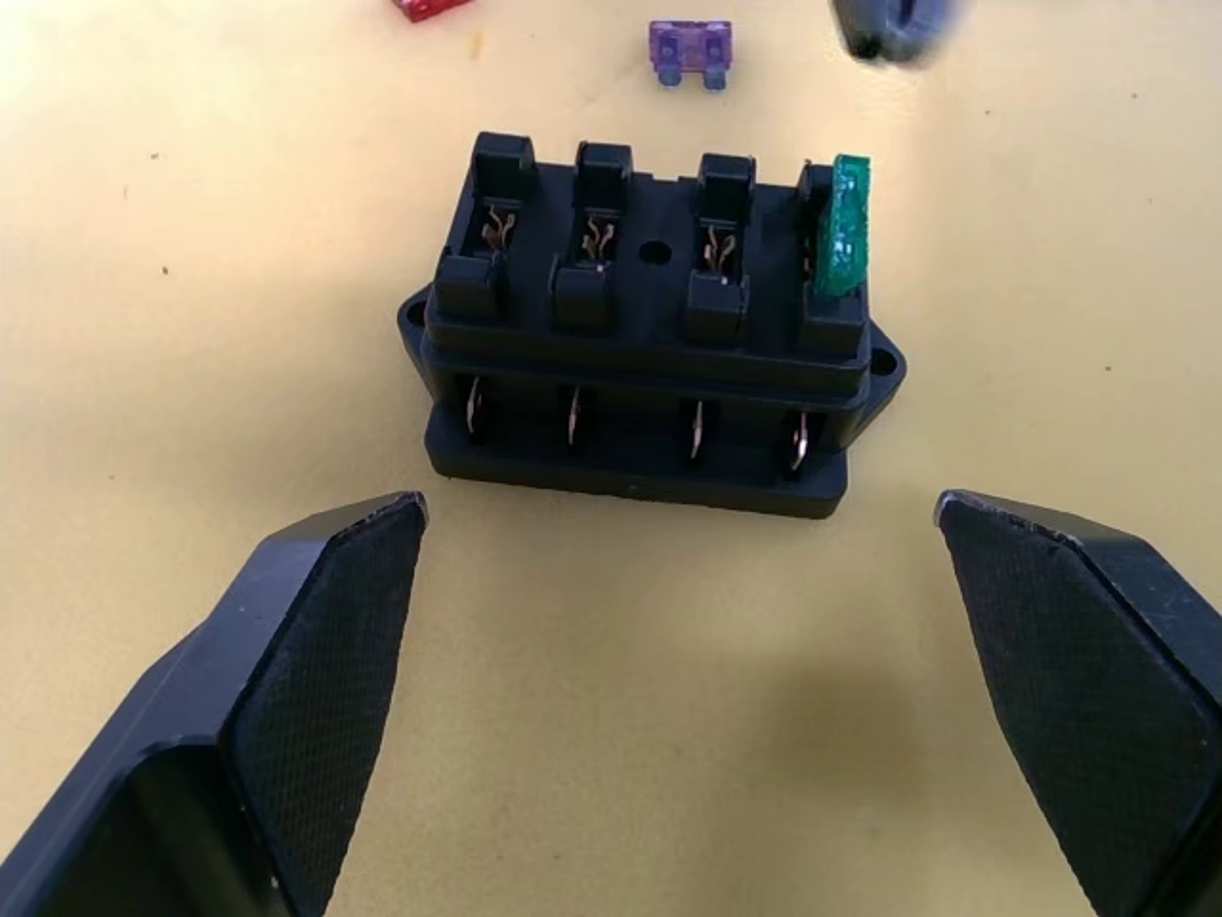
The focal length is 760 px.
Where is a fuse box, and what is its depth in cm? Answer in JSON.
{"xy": [650, 325], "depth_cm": 10.2}
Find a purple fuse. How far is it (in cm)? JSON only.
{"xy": [694, 48], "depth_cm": 16.0}
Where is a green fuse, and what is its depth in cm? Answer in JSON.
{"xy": [844, 226], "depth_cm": 9.5}
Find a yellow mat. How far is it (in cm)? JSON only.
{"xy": [231, 287], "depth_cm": 13.4}
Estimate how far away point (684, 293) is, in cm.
10.4
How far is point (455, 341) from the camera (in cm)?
10.4
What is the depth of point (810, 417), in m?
0.109
